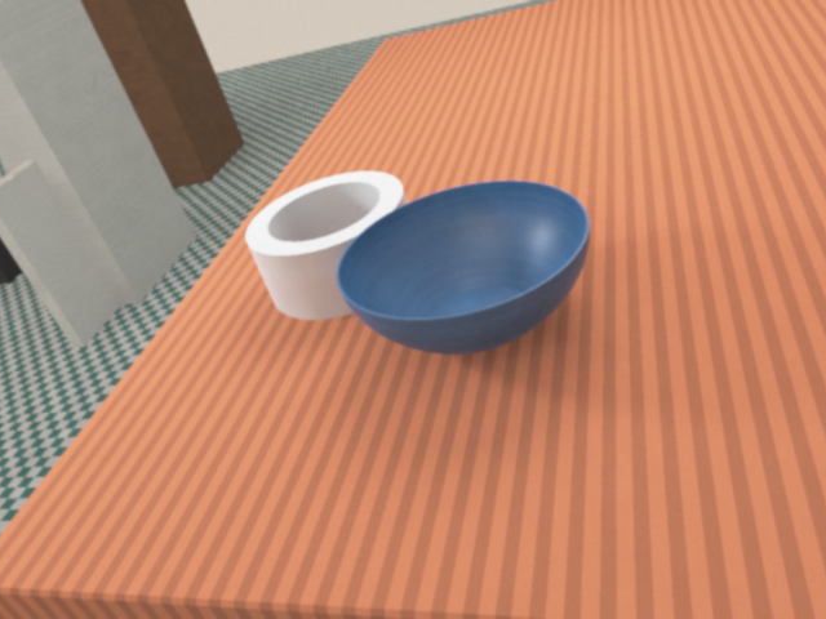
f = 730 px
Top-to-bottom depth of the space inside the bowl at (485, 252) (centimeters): 5
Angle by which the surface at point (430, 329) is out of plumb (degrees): 10
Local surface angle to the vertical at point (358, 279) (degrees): 23
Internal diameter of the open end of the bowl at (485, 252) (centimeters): 13
